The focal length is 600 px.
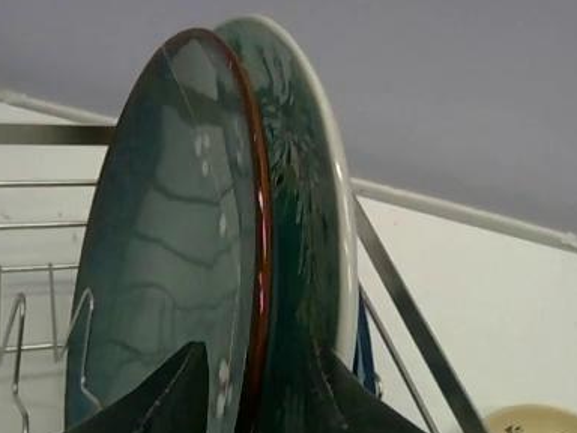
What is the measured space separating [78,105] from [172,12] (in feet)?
0.430

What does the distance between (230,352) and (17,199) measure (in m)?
0.320

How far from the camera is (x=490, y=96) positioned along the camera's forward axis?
19.85 inches

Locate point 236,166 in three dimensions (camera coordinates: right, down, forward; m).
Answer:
(-0.016, -0.015, 0.183)

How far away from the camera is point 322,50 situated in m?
0.498

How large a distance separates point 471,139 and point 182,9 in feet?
0.872

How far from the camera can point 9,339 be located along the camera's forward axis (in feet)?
1.094

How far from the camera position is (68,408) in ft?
0.863

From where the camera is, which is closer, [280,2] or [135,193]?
[135,193]

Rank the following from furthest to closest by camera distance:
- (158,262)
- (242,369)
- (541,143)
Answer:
(541,143) > (158,262) > (242,369)

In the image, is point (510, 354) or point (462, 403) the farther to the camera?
point (510, 354)

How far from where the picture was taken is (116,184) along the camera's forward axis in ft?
0.871

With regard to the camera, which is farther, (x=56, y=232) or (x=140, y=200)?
(x=56, y=232)

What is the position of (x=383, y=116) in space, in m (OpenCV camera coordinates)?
(0.082, -0.085, 0.527)

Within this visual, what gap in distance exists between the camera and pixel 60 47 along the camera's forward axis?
1.712 feet

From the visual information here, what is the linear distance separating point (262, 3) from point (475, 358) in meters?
0.312

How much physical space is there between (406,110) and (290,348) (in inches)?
15.77

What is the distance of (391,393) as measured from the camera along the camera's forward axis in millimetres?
368

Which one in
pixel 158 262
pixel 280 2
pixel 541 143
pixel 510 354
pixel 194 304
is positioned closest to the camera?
pixel 194 304

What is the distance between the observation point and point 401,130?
533mm

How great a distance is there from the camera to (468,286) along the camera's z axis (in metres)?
0.468

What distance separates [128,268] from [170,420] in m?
0.154

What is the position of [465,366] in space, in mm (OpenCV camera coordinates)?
(121, 103, 401)
